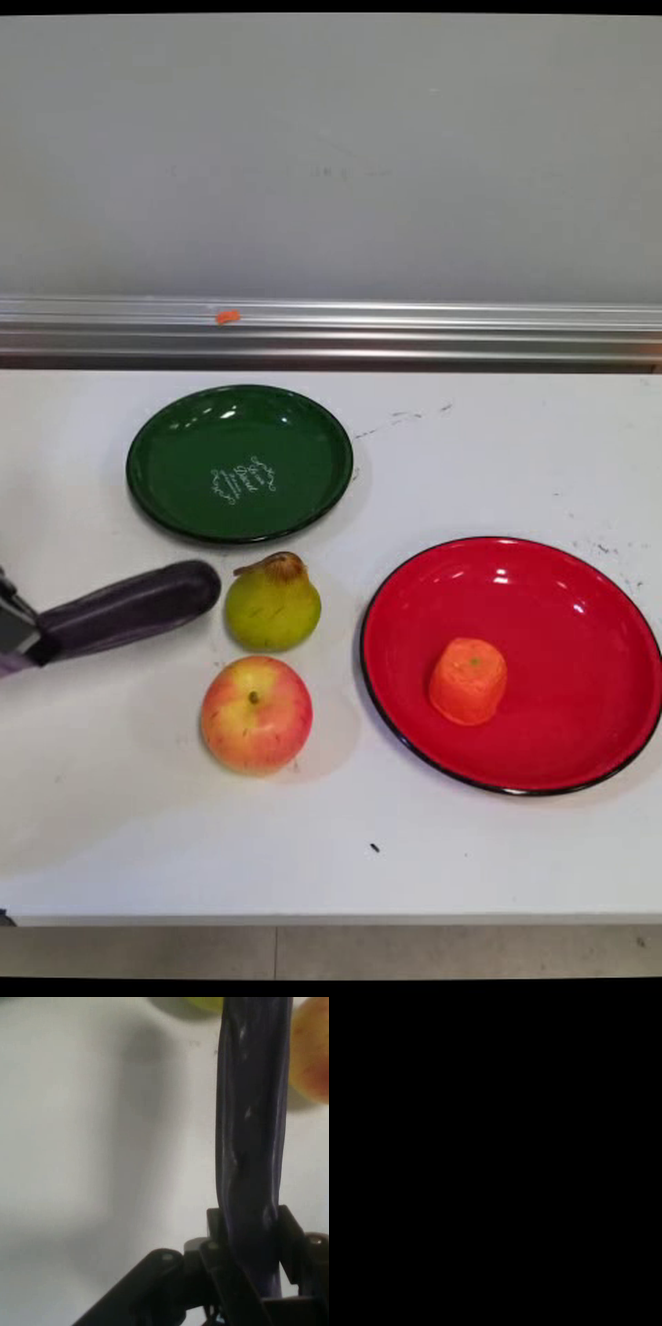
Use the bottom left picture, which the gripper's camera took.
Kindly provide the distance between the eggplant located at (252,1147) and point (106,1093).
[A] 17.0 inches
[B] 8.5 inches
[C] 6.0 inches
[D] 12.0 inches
C
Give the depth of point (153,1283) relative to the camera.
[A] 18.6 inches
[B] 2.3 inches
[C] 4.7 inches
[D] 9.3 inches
C
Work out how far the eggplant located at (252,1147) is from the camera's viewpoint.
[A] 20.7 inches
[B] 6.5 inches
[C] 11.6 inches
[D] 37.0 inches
B
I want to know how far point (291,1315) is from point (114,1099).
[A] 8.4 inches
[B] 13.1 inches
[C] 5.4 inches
A
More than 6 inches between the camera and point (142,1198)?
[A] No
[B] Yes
B
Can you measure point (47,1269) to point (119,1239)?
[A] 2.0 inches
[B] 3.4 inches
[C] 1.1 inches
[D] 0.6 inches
A
